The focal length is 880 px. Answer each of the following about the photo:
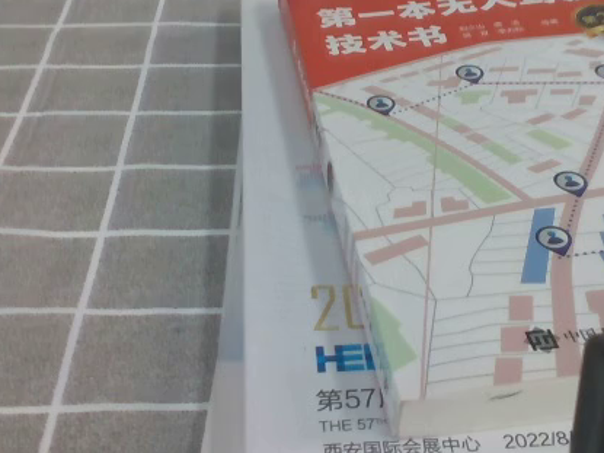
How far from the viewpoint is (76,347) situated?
0.288 m

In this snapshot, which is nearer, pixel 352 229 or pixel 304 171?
pixel 352 229

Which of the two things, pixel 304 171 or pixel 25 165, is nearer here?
pixel 304 171

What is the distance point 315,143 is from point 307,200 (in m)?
0.026

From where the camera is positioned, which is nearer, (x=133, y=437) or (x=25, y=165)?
(x=133, y=437)

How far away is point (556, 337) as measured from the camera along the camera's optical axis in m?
0.240

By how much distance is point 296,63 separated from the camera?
371 mm

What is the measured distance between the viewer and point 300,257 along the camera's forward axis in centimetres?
29.3

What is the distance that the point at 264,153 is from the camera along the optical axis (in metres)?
0.337

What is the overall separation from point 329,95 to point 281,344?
4.31 inches

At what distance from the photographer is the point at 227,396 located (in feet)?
0.885

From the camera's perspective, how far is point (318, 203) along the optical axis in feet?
1.025

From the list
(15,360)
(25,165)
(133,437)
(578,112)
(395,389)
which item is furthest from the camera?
(25,165)

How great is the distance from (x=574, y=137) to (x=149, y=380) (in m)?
0.165

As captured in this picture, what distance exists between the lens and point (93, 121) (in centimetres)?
38.4

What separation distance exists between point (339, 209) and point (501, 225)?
52 mm

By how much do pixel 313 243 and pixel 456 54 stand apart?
0.107m

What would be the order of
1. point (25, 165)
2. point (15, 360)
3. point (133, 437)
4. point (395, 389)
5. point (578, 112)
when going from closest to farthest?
point (395, 389) → point (133, 437) → point (15, 360) → point (578, 112) → point (25, 165)

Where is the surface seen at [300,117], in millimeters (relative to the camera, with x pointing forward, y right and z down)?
(351, -1, -44)

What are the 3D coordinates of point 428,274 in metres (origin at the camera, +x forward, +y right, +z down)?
(0.260, 0.037, 0.014)

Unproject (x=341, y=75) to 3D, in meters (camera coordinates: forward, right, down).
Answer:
(0.342, 0.015, -0.059)

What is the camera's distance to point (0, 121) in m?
0.385

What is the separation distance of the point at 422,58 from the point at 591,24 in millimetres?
74
